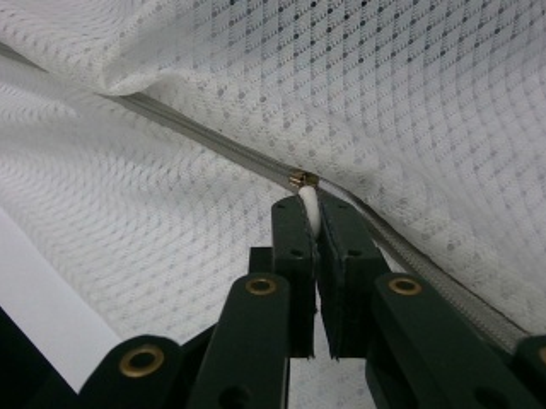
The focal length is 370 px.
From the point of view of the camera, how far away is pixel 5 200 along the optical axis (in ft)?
0.684

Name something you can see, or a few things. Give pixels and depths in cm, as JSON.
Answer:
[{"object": "brass slider", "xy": [302, 179], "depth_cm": 12.6}]

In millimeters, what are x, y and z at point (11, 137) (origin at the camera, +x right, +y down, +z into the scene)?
(-143, -37, 203)

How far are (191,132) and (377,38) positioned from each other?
0.263 ft

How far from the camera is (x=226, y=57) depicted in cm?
13.6

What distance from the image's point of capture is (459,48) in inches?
5.73

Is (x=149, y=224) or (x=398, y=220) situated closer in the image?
(x=398, y=220)

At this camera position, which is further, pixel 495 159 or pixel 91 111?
pixel 91 111

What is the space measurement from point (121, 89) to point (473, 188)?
0.436 feet

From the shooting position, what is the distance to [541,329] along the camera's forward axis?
103 mm

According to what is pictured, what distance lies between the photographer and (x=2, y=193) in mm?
211

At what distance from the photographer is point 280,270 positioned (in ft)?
0.249

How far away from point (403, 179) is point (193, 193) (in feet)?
0.290

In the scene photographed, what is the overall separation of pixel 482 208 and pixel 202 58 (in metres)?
0.115

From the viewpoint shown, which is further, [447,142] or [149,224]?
[149,224]

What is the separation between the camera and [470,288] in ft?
0.362

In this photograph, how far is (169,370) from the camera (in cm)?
5.4

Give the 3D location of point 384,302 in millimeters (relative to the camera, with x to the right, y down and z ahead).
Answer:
(20, 17, 65)
